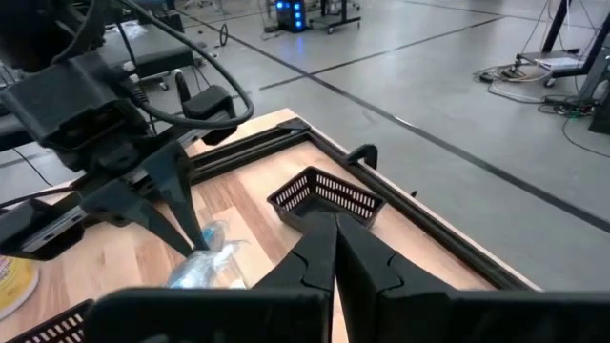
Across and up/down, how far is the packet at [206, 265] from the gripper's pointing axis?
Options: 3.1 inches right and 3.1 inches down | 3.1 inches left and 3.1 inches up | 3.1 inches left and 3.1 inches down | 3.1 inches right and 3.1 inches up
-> 3.1 inches left and 3.1 inches down
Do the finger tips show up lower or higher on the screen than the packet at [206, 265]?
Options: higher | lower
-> higher
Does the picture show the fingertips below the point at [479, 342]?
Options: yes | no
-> no
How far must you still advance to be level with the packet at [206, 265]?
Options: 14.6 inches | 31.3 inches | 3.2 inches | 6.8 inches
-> 3.2 inches
